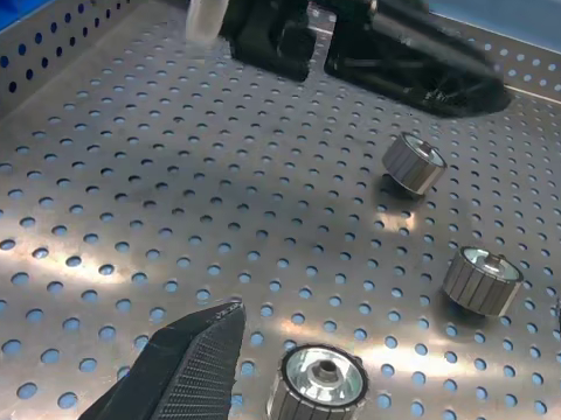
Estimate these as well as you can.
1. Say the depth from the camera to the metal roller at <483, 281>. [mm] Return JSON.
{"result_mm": 235}
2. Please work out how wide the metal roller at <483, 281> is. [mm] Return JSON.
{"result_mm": 37}
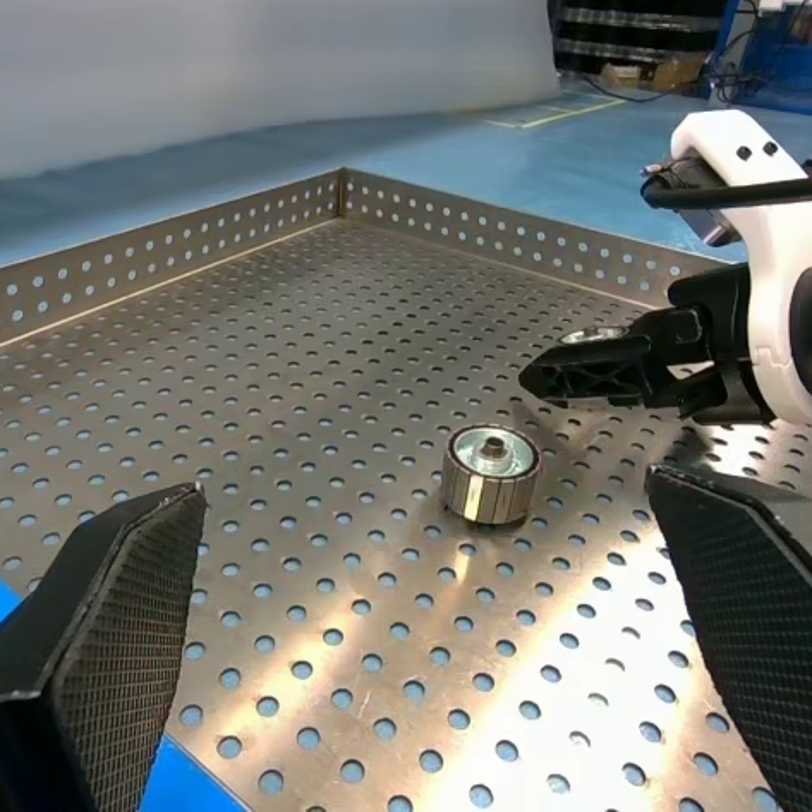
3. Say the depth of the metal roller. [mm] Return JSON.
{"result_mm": 246}
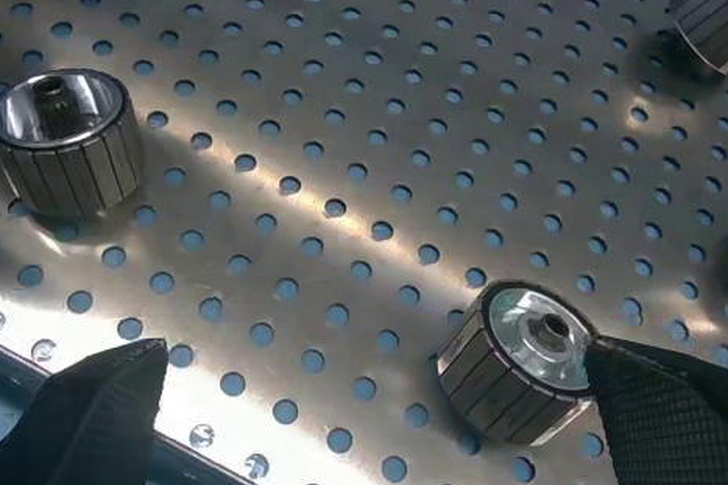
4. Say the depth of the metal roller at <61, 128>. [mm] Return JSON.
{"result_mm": 159}
